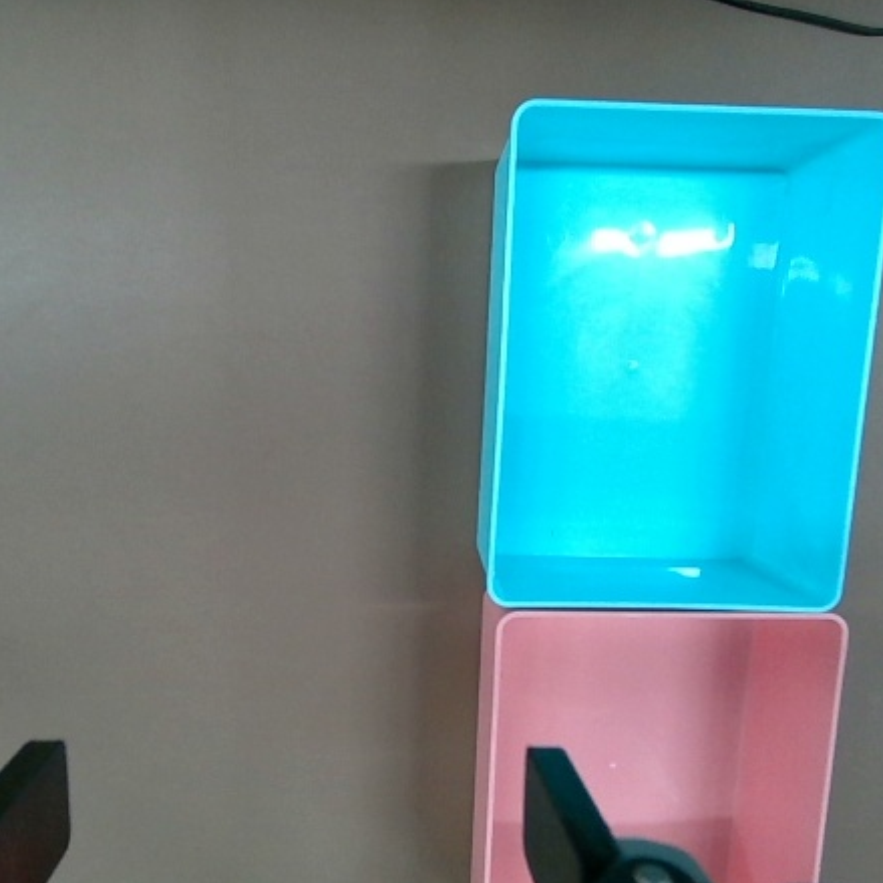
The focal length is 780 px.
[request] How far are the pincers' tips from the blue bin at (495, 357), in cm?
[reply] 40.0
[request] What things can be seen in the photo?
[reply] A blue bin, a pink bin, a black cable and two dark gripper fingers.
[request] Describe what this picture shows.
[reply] Two empty open bins, one bright blue and one pink, sit next to each other on a grey-brown surface, with dark gripper fingers at the bottom edge.
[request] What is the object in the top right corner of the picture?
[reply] A black cable
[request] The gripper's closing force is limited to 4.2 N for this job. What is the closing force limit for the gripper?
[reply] 4.2 N
